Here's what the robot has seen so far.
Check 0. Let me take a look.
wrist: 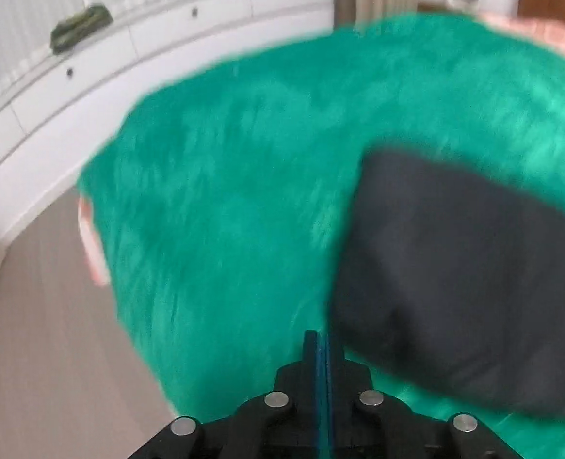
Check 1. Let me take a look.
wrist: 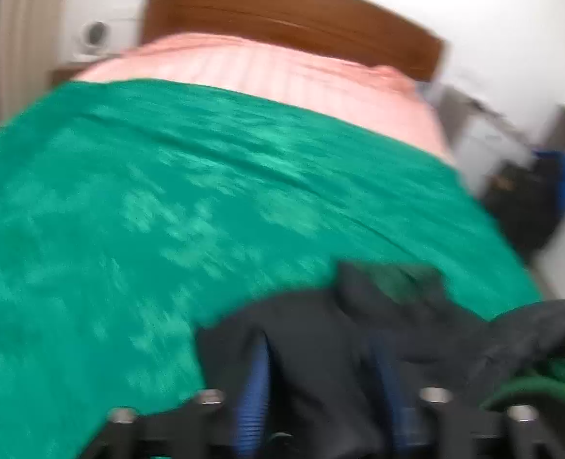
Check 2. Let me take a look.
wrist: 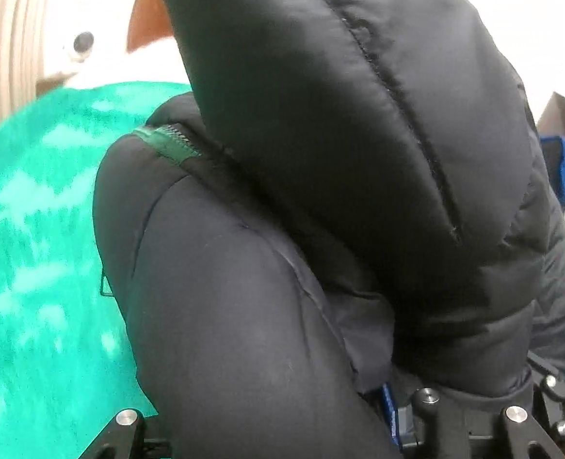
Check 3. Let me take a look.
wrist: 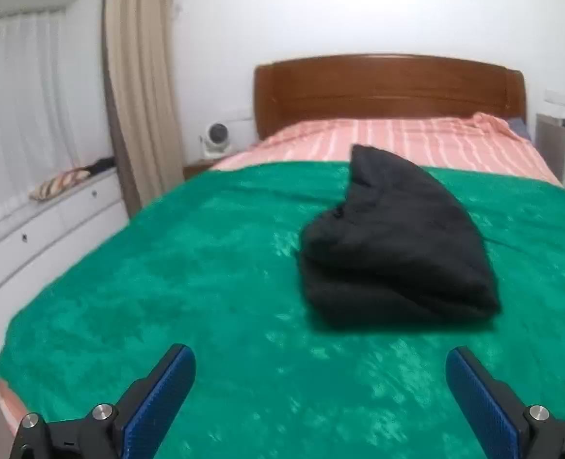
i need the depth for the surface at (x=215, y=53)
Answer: The camera is 222.1 cm from the surface at (x=215, y=53).
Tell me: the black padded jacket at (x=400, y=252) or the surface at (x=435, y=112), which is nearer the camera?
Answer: The black padded jacket at (x=400, y=252) is nearer the lens.
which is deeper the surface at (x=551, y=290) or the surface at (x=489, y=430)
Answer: The farther one is the surface at (x=551, y=290).
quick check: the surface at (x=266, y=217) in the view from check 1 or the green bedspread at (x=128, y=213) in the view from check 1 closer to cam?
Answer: Going with the green bedspread at (x=128, y=213) in the view from check 1.
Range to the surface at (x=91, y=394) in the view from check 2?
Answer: Depth: 20.9 cm.
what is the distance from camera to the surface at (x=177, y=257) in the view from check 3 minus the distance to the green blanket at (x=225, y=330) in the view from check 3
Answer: Roughly 24.2 cm farther from the camera.
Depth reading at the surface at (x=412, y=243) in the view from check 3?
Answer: I'd estimate 36.1 cm.
